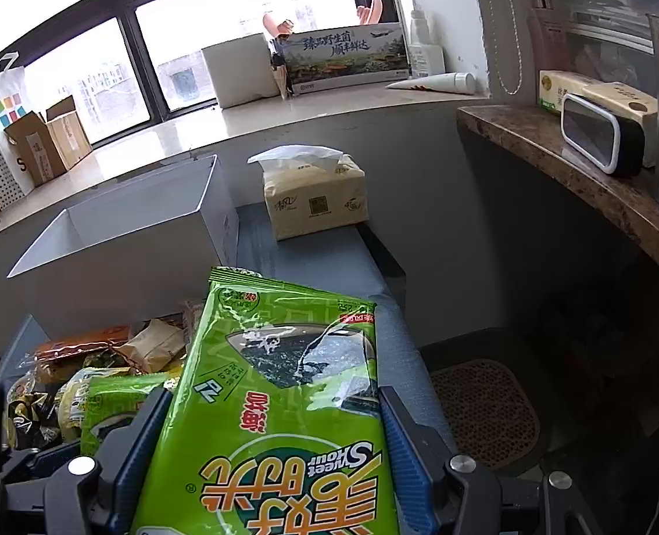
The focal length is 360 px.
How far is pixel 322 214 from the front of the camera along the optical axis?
0.479 metres

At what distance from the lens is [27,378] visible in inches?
11.56

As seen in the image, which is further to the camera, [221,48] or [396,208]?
[221,48]

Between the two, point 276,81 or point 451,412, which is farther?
point 451,412

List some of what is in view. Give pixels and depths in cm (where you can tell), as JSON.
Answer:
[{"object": "tissue pack", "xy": [314, 196], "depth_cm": 46.3}, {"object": "open white box", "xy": [137, 225]}, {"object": "stone shelf", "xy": [625, 190]}]

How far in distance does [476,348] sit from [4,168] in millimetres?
1406

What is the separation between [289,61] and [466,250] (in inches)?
22.98

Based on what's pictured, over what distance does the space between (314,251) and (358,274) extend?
0.256 feet

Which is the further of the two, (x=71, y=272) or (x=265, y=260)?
(x=265, y=260)

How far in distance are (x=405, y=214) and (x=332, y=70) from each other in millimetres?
403

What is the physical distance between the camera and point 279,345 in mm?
123

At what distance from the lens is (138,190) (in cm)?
49.4

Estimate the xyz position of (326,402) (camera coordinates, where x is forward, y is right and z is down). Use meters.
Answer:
(0.107, 0.000, 0.042)

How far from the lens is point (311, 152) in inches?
17.63

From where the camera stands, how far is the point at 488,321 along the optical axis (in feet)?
2.972

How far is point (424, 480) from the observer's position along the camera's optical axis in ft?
0.233

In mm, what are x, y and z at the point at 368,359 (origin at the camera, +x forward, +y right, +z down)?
(124, 14, 32)

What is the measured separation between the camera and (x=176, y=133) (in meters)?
0.699
